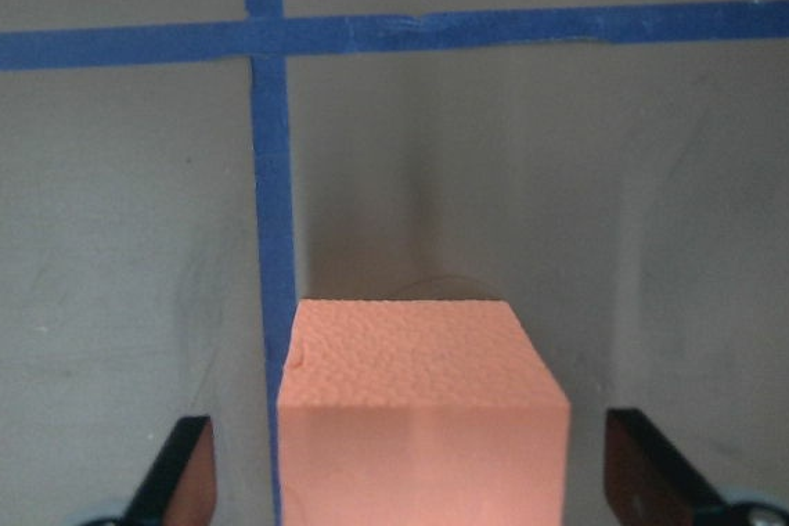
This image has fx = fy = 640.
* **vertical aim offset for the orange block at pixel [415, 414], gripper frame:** up: 0.02 metres
